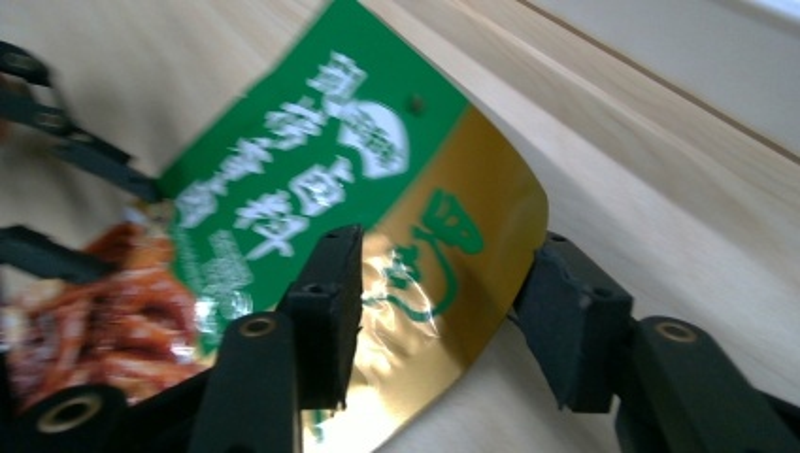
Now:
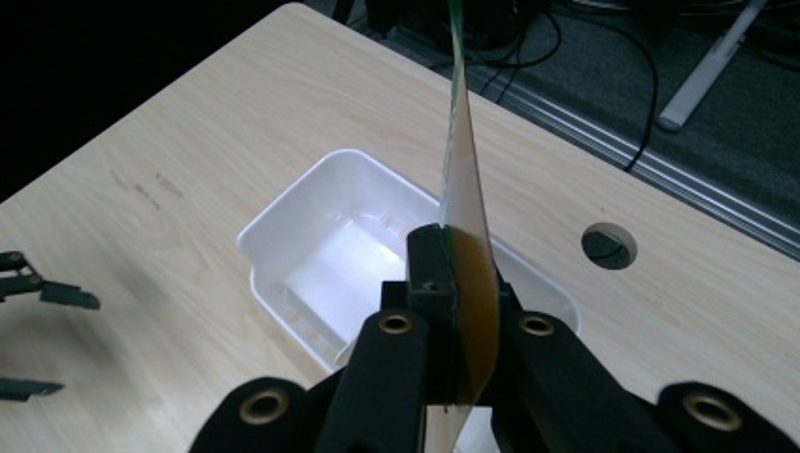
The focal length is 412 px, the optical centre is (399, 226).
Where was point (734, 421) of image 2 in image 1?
on the gripper
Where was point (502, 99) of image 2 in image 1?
out of view
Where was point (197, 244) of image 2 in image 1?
out of view
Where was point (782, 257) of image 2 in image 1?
out of view
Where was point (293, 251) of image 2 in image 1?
out of view
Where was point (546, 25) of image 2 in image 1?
out of view
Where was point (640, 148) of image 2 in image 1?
out of view
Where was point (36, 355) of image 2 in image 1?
[76, 69]
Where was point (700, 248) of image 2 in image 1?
out of view
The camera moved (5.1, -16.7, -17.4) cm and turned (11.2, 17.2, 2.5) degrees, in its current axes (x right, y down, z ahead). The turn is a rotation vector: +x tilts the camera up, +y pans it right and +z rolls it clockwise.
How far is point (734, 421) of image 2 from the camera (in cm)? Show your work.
In image 1: it moves with the camera, so can't triangulate
Depth by eye ≈ 5.2 cm
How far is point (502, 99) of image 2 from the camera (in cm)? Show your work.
In image 1: out of view, so can't triangulate
Depth by eye ≈ 138.3 cm
